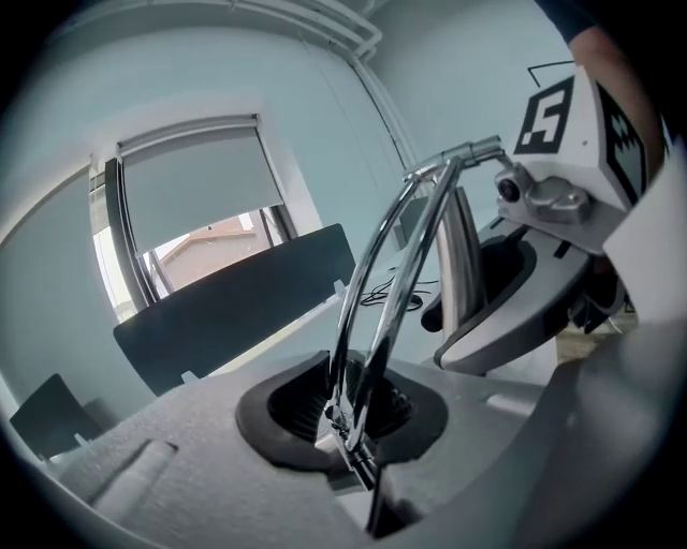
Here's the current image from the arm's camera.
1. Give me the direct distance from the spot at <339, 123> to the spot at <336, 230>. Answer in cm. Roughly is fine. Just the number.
78
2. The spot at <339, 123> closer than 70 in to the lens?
Yes
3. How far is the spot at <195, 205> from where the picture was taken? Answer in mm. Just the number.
526
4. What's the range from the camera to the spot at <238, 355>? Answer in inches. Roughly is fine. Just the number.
15
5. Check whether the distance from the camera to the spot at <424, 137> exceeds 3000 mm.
No
